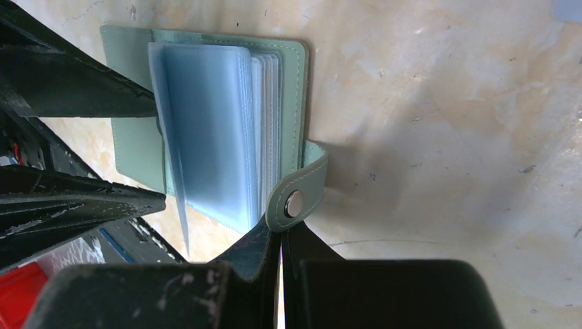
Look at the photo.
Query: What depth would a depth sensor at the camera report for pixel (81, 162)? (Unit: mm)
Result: Approximately 299 mm
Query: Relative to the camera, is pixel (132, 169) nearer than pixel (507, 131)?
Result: No
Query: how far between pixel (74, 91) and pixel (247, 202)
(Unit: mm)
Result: Approximately 110 mm
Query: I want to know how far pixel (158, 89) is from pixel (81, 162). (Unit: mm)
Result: Approximately 215 mm
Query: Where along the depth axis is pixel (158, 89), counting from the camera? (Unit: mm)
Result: Approximately 147 mm
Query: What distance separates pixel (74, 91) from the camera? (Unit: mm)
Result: Approximately 156 mm
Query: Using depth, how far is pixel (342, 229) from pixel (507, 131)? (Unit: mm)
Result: Approximately 77 mm
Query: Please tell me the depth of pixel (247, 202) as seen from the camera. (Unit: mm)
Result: Approximately 148 mm
